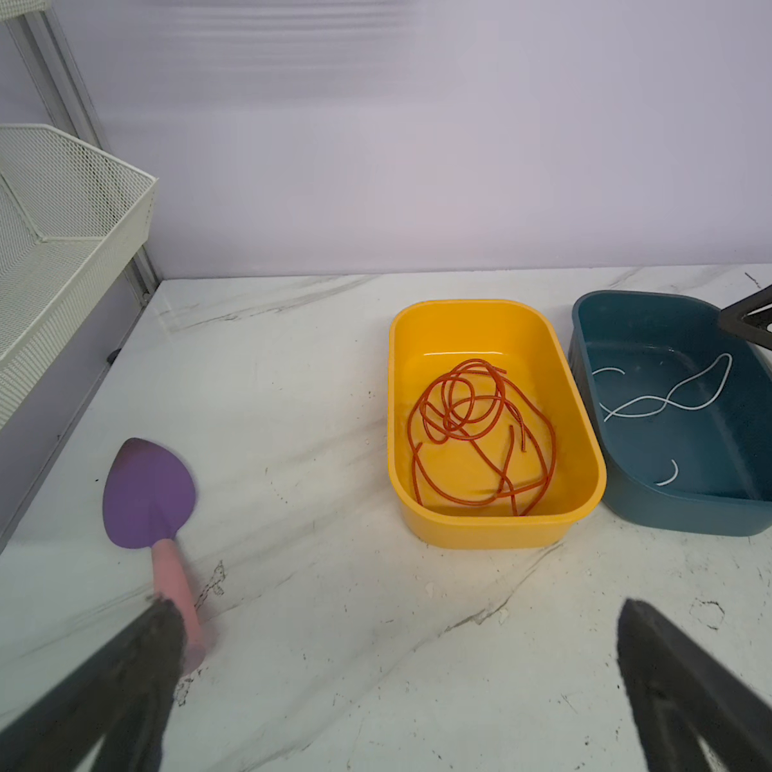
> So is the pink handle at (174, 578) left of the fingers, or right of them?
Left
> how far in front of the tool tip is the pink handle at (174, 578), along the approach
16.2 cm
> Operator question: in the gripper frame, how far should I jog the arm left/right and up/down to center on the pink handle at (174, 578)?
Left 16.4 cm and down 17.3 cm
